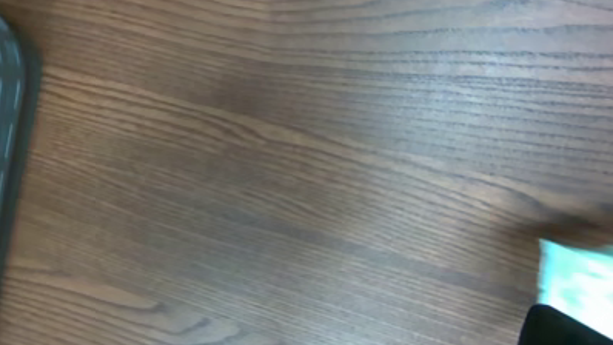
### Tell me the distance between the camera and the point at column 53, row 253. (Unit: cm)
39.5 centimeters

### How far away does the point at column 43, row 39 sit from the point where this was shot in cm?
36.9 centimeters

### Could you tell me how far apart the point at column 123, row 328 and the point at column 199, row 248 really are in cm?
9.8 centimeters

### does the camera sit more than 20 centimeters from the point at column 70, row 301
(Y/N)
Y

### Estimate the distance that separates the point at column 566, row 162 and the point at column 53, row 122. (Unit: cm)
37.7 centimeters

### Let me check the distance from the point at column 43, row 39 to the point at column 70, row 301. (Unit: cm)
21.6 centimeters

